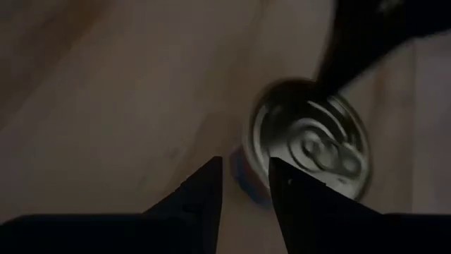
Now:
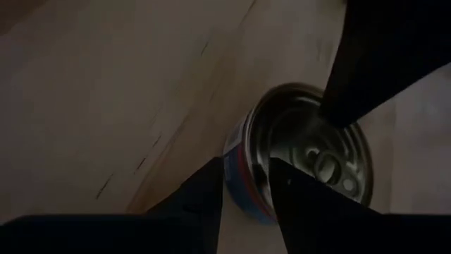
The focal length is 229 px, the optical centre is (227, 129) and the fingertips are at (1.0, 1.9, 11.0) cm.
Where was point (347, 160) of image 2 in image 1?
[346, 142]
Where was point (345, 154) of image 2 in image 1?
[343, 136]
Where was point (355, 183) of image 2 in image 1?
[356, 162]
